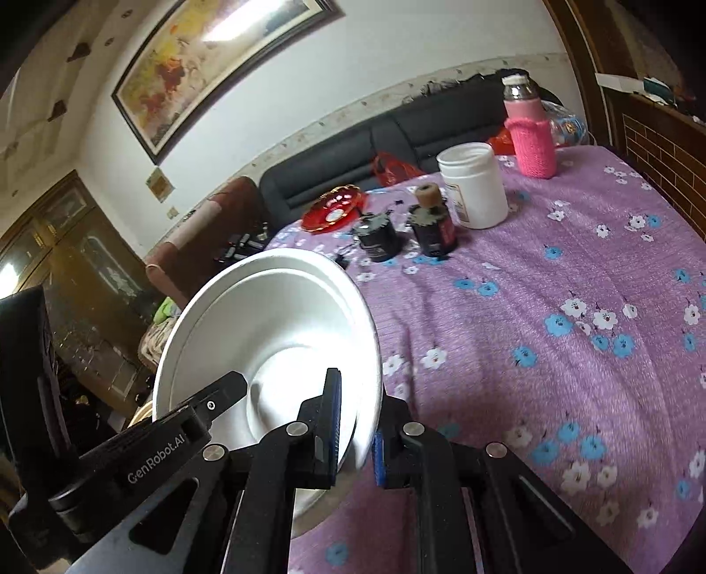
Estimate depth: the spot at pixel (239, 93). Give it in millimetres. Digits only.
1263
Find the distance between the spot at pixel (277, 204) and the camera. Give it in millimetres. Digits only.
1559
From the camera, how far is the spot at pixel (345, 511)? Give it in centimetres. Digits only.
18.1
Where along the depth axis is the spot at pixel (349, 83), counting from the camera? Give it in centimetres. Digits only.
117.3
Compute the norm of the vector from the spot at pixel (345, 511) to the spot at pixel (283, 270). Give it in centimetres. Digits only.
20.0
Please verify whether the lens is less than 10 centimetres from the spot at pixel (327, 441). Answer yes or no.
Yes.
